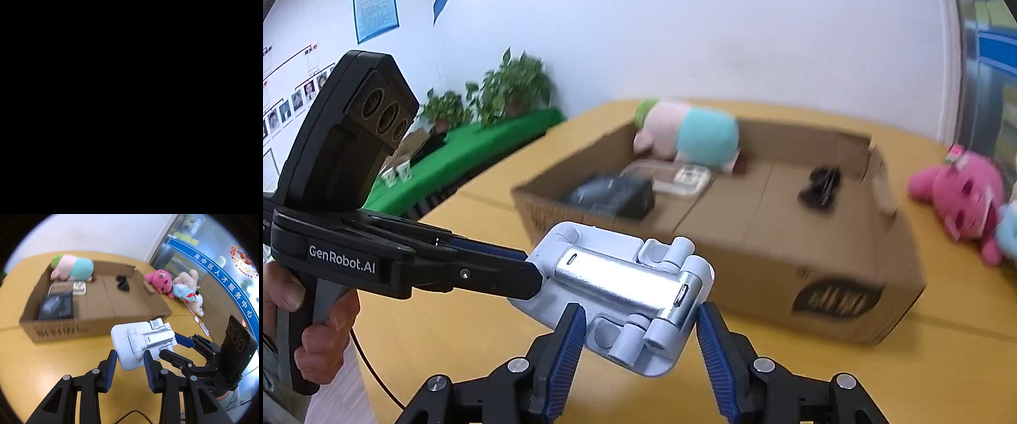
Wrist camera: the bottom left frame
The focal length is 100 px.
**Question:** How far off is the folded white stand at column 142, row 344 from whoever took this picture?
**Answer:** 13.3 cm

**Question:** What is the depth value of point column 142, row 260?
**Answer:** 96.2 cm

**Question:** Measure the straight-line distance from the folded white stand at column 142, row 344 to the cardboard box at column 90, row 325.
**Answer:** 12.9 cm

